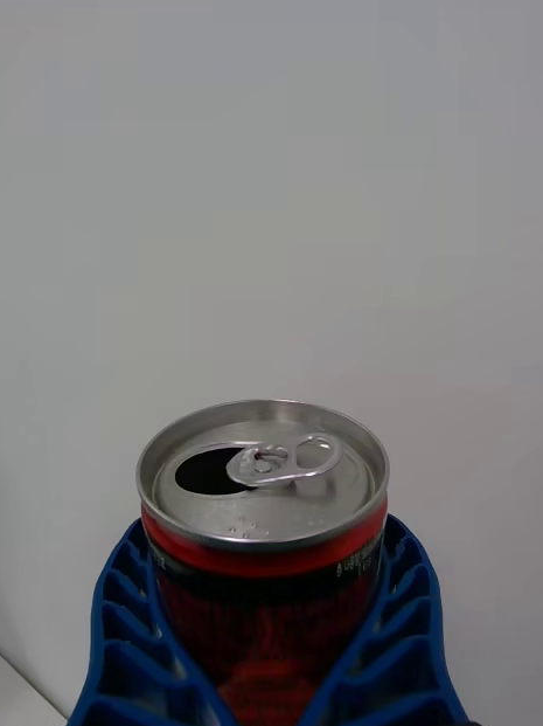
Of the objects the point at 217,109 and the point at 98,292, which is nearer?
the point at 217,109

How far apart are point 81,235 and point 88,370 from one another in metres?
0.10

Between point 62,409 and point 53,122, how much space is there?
0.725ft

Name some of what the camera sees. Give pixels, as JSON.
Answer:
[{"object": "can", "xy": [262, 546]}]

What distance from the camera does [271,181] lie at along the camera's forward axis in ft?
0.78

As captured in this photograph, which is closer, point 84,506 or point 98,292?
point 98,292

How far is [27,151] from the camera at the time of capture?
341 mm

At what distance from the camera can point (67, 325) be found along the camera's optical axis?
35.3 centimetres

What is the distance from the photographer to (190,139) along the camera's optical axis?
0.866ft

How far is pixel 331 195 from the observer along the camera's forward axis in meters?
0.22

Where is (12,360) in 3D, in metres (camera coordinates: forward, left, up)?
(0.409, 0.235, 0.002)

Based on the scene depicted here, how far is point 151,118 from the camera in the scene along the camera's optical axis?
276 millimetres

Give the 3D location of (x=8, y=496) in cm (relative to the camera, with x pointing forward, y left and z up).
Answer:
(47.4, 27.6, -14.0)

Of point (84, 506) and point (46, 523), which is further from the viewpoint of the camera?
point (46, 523)

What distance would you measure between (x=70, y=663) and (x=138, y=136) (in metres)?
0.52

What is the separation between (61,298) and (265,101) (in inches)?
8.38

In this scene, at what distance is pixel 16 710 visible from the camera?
1.673 feet

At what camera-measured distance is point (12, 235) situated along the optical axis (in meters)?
0.37
